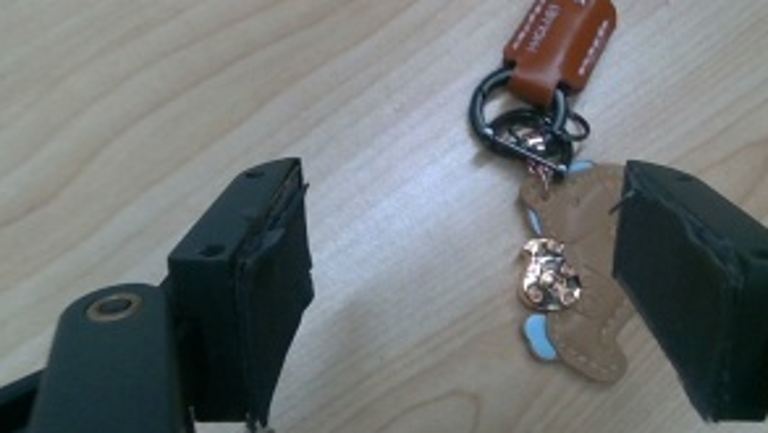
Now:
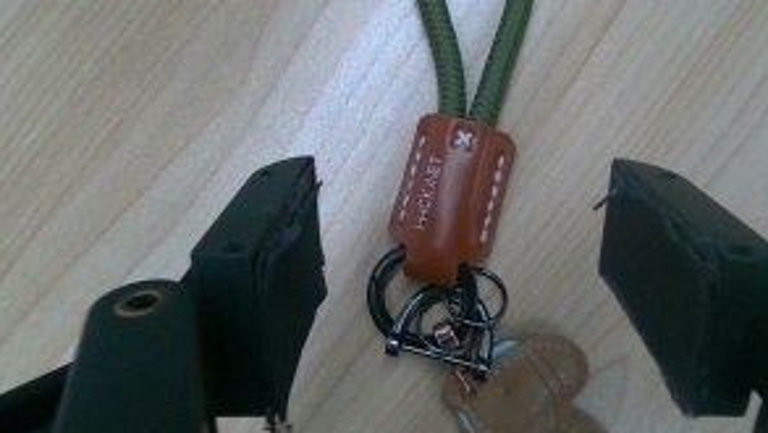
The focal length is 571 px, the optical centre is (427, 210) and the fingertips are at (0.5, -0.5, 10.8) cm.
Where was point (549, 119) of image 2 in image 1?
[644, 21]
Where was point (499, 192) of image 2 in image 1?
[599, 45]
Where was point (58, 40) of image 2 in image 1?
out of view
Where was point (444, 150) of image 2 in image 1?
[564, 0]
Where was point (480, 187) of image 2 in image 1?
[587, 34]
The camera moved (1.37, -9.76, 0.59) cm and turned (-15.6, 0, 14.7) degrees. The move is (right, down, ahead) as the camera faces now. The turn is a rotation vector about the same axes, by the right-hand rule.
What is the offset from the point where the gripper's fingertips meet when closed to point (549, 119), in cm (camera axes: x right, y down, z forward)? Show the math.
In image 1: (644, 21)
Lens distortion: small
With the camera's turn undone = (644, 21) rotated by (15.6, 0, -14.7) degrees = (593, -233)
Shift in y = -233 - 119 = -352 px
Pixels from centre = -233 - 210 = -443 px
Depth = (focal length × move down - pixels from centre × move ahead) / shift = (571 × (-9.76) - (-443) × 0.59) / (-352) = (-5572.96 - (-261.37)) / (-352) = -5311.59 / (-352) = 15.1 cm
Right of the camera = (x - centre x) × depth / focal length = (549 - 427) × 15.1 / 571 = 3.2 cm
Down from the camera = (y - centre y) × depth / focal length = (119 - 210) × 15.1 / 571 = -2.4 cm
From the fingertips = (right, down, depth) - fingertips = (3.2, -2.4, 15.1) - (0.5, -0.5, 10.8) = (2.7, -1.9, 4.3) cm
Would the fingertips close on that exact spot? no
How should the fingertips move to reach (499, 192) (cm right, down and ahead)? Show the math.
In image 1: (599, 45)
Lens distortion: small
With the camera's turn undone = (599, 45) rotated by (15.6, 0, -14.7) degrees = (547, -188)
Shift in y = -188 - 192 = -380 px
Pixels from centre = -188 - 210 = -398 px
Depth = (focal length × move down - pixels from centre × move ahead) / shift = (571 × (-9.76) - (-398) × 0.59) / (-380) = (-5572.96 - (-234.82)) / (-380) = -5338.14 / (-380) = 14.0 cm
Right of the camera = (x - centre x) × depth / focal length = (499 - 427) × 14.0 / 571 = 1.8 cm
Down from the camera = (y - centre y) × depth / focal length = (192 - 210) × 14.0 / 571 = -0.4 cm
From the fingertips = (right, down, depth) - fingertips = (1.8, -0.4, 14.0) - (0.5, -0.5, 10.8) = (1.3, 0.1, 3.2) cm
Would the fingertips close on that exact spot? no
